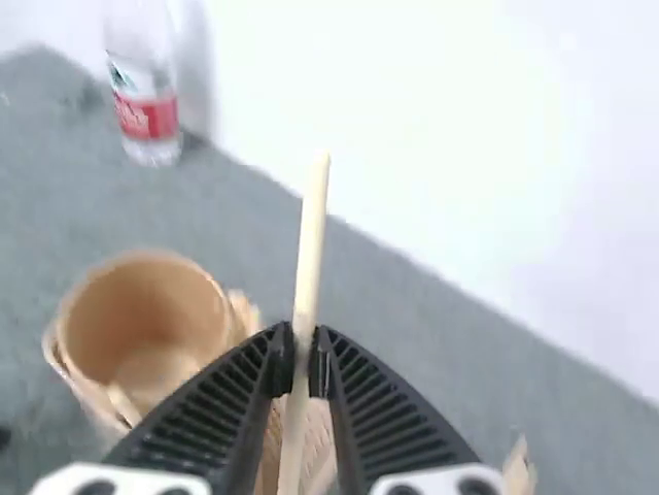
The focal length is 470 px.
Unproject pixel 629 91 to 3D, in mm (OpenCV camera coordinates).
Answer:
(213, -106, 326)

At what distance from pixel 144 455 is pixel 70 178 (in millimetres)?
529

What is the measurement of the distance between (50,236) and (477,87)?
0.43 meters

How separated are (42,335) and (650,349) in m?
0.54

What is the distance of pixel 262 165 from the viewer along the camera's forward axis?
22.15 inches

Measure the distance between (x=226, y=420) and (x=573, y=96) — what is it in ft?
1.17

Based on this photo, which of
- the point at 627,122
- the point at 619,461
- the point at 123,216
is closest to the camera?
the point at 627,122

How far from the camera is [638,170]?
1.153 ft

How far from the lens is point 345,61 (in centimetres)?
42.4

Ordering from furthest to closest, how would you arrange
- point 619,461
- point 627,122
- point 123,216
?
1. point 123,216
2. point 619,461
3. point 627,122

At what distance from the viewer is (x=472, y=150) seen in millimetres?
411

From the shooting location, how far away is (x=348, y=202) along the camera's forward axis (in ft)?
1.71

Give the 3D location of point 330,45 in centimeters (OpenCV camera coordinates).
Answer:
(0.5, -17.8, 42.3)

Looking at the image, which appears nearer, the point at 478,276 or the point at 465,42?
the point at 465,42

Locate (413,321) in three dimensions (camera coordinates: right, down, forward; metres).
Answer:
(0.090, 0.078, 0.474)

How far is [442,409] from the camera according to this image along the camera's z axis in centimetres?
41.6

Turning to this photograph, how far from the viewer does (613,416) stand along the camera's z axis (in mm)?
438

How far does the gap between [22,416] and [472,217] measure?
1.360 ft

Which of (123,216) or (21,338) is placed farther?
(123,216)

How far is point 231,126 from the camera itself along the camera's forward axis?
1.803ft

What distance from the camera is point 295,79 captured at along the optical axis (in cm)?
46.3

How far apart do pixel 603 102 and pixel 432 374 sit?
0.26m

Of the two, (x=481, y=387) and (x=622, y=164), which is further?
(x=481, y=387)
